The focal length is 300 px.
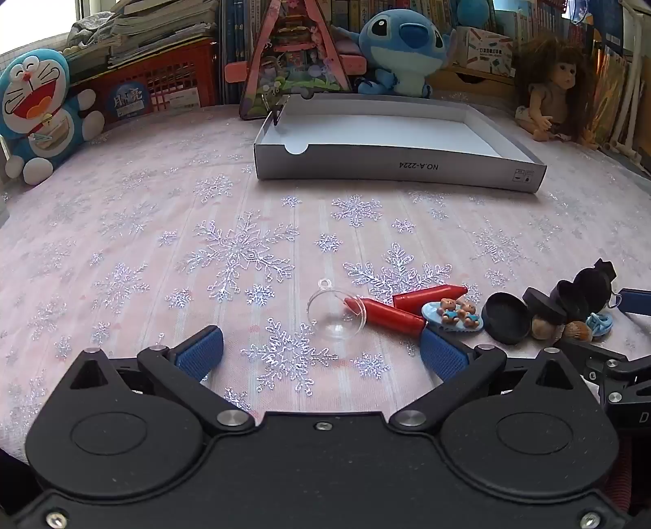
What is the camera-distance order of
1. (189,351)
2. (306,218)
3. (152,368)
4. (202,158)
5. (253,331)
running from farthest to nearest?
(202,158) > (306,218) > (253,331) > (189,351) > (152,368)

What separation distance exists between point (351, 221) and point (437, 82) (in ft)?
1.516

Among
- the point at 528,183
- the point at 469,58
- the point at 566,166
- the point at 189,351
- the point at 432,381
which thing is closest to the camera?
the point at 189,351

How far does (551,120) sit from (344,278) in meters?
0.594

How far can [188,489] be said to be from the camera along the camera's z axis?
0.038 meters

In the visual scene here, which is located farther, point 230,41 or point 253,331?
point 230,41

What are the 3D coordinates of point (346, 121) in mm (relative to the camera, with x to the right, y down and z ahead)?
(31, -188, 396)

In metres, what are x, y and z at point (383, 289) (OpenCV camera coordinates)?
(0.036, 0.020, 0.178)

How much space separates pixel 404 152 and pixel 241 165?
0.162 metres

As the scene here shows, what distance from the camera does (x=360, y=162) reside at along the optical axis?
0.842 feet

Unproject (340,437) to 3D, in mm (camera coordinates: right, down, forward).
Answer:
(4, 38, 56)

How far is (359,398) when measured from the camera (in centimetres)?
12.8

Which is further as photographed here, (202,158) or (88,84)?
(88,84)

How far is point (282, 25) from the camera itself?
0.356 metres

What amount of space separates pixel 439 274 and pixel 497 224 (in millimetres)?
93

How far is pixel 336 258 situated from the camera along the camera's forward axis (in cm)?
19.8

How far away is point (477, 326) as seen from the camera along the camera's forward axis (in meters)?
0.151

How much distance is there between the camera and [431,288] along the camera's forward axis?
0.163 meters

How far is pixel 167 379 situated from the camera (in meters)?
0.070

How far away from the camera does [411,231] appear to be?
21.7 centimetres

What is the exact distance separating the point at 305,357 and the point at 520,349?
0.122 metres

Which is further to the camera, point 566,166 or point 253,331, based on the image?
point 566,166

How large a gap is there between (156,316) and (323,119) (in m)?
0.351
